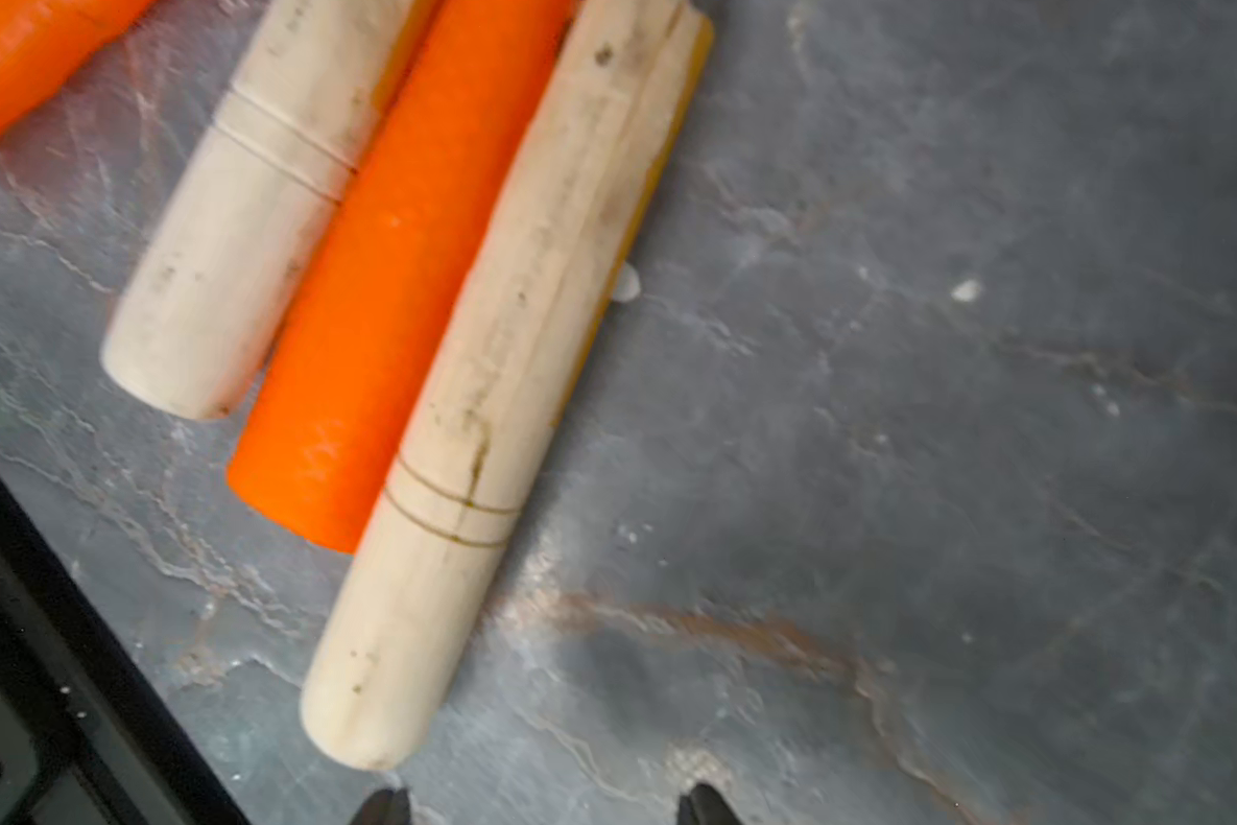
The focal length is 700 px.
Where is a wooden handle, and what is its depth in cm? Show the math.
Location: (614, 102)
Opposite edges: (439, 348), (566, 400)
Apparent size = √((566 − 439)² + (400 − 348)²) = 137 px
Actual size ≈ 2.2 cm
Distance from the camera = focal length × actual size / apparent size = 700 × 2.2 / 137 = 11.2 cm
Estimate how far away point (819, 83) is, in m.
0.114
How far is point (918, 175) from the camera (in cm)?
11.0
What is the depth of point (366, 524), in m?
0.127
